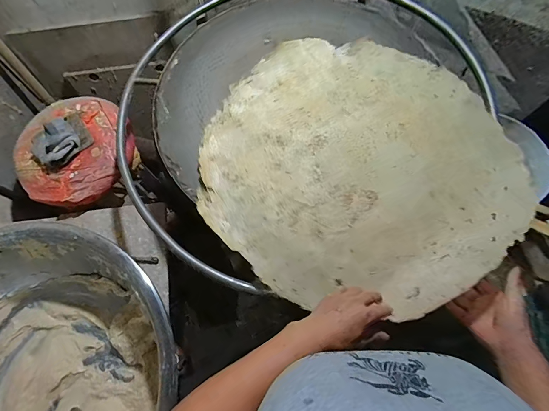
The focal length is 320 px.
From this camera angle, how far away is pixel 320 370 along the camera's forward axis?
0.30 metres

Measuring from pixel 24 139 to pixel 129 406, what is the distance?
73.7cm

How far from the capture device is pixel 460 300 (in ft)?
1.92

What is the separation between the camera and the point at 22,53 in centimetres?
96.0

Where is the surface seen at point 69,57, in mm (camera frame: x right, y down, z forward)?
(-697, -505, 1026)

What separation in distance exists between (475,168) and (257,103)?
44.6cm

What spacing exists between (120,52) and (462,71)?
1.08m

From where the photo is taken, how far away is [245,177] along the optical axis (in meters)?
0.63

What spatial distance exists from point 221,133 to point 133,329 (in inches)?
18.58

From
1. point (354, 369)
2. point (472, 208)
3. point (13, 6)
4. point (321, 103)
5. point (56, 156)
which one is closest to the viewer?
point (354, 369)

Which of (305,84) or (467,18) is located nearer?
(305,84)

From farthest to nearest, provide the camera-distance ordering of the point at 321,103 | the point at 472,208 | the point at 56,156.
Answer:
the point at 56,156, the point at 321,103, the point at 472,208

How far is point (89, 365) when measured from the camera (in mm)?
685

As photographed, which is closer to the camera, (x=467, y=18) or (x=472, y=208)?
(x=472, y=208)

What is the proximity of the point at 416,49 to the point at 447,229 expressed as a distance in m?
0.44

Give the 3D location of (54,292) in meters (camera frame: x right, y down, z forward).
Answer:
(-0.534, 0.211, 0.728)

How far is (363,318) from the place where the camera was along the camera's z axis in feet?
1.48

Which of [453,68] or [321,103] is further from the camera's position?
[453,68]

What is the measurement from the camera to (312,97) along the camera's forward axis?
695 millimetres

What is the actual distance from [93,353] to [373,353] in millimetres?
661

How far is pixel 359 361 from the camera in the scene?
0.30 m

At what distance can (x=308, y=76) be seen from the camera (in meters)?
0.71

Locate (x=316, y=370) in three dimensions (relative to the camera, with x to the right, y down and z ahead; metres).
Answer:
(0.037, 0.151, 0.299)
